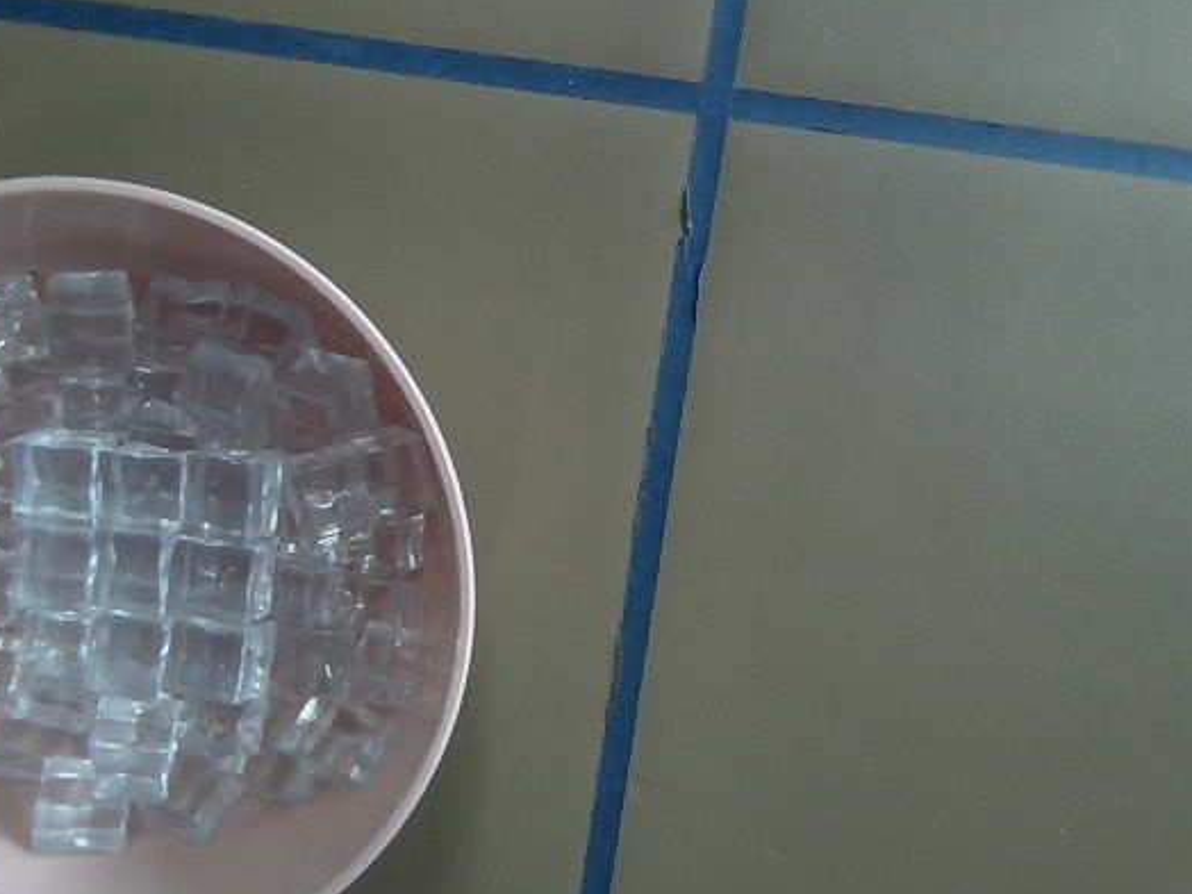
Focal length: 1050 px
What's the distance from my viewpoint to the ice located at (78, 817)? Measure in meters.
Maybe 0.307 meters.
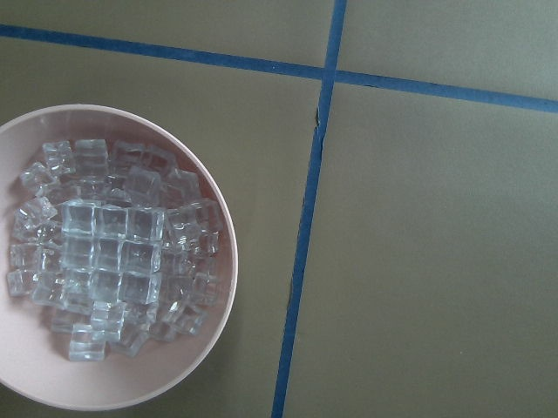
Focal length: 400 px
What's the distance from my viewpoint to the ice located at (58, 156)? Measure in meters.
Maybe 0.301 meters.
